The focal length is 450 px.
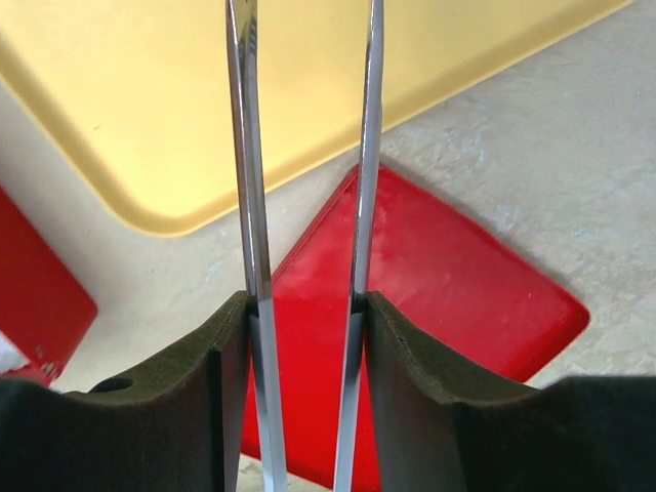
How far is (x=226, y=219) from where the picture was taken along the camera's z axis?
260 mm

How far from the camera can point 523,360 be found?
32.8cm

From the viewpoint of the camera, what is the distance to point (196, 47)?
0.21 metres

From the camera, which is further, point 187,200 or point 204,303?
point 204,303

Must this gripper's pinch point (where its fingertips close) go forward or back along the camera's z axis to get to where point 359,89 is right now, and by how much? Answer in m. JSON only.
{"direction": "forward", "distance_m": 0.080}

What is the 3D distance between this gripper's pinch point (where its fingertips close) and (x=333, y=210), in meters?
0.12

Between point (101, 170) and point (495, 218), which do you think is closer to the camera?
point (101, 170)

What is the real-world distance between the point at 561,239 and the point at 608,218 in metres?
0.03

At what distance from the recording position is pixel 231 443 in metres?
0.10

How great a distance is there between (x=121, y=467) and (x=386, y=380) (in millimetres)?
59

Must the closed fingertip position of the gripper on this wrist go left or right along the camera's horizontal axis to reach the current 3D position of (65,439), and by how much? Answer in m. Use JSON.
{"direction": "left", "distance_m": 0.017}

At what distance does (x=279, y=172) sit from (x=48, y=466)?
0.704 ft

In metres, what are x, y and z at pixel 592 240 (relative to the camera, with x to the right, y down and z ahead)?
(0.167, -0.004, 0.285)

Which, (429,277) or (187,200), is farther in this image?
(429,277)

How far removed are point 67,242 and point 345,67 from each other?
19.0 cm

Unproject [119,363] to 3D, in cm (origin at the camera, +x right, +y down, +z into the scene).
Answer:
(-14.8, 8.3, 30.7)

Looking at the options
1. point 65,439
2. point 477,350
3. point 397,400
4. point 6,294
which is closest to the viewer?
point 65,439

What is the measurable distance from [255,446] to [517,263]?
0.789 feet

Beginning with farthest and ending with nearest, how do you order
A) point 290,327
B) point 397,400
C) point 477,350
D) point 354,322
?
point 477,350 → point 290,327 → point 354,322 → point 397,400

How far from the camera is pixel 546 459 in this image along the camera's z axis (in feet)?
0.13

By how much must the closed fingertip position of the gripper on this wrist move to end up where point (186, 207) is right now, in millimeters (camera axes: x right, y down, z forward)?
(-74, -40, 102)

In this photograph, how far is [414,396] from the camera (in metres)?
0.07

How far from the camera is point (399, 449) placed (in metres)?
0.08

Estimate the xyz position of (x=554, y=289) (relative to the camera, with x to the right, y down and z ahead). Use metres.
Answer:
(0.150, 0.029, 0.299)

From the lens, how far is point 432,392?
0.07m

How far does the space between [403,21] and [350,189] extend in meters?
0.09

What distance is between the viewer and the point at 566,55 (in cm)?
23.1
